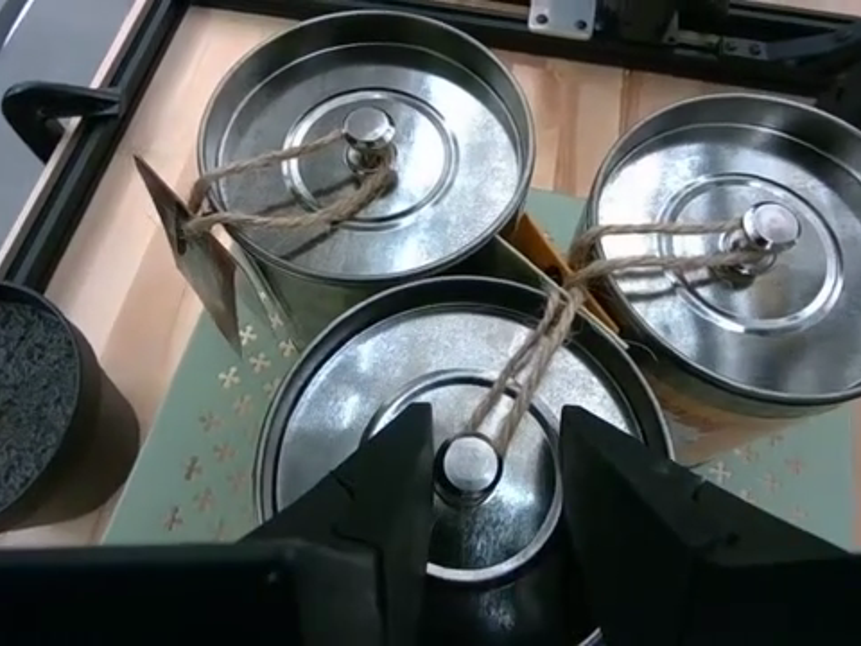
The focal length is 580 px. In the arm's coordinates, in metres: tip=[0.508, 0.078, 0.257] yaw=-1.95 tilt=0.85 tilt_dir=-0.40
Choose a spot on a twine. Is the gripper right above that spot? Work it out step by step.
Twine: pixel (616, 266)
Where the gripper would land: (501, 428)
Offset right in the picture: about 0.024 m
Offset up in the picture: about 0.033 m
Picture right, in the arm's axes = (cos(yaw), sin(yaw)) = (cos(-1.95), sin(-1.95)) = (-0.370, -0.929)
Picture up, in the arm's axes = (-sin(yaw), cos(yaw)) = (0.929, -0.370)
Move = offset right * picture right + offset up * picture up = 0.024 * (-0.370, -0.929) + 0.033 * (0.929, -0.370) = (0.022, -0.035) m
Goal = tip + move = (0.508, 0.078) + (0.022, -0.035) = (0.530, 0.043) m
Length of the move = sqrt(0.022^2 + (-0.035)^2) = 0.041 m
Lined up (within 0.02 m)? 0.041 >= 0.02, so no
